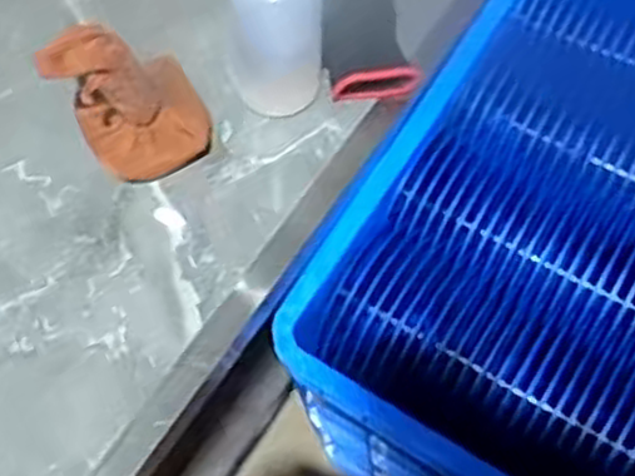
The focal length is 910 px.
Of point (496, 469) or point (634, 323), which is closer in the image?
point (496, 469)

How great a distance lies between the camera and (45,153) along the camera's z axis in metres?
0.74

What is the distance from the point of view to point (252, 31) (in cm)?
70.9

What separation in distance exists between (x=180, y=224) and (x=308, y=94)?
163mm

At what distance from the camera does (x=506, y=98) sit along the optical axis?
87.0 cm

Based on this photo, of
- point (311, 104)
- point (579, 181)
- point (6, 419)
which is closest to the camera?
point (6, 419)

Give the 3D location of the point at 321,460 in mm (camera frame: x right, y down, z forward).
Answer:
(2, 257, 1083)

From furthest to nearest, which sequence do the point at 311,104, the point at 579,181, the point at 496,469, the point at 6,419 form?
1. the point at 579,181
2. the point at 311,104
3. the point at 496,469
4. the point at 6,419

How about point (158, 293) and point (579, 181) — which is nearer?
point (158, 293)

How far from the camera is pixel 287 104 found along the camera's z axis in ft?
2.51

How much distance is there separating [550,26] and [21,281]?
561 mm

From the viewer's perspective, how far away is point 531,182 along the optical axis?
0.86 meters

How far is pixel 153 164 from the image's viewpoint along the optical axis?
0.71 m

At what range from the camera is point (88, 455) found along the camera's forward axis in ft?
1.99

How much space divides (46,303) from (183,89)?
0.21 m

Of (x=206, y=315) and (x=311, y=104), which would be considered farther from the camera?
(x=311, y=104)

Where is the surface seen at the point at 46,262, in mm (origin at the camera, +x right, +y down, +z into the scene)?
(-208, 19, 683)

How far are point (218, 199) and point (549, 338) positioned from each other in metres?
0.32

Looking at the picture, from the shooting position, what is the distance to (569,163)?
34.17 inches

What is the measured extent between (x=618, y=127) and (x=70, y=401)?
0.56 metres

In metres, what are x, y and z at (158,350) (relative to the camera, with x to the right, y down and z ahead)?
(-0.114, 0.080, 0.646)

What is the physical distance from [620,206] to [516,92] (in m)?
0.14

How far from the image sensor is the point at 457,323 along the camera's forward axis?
0.82 metres
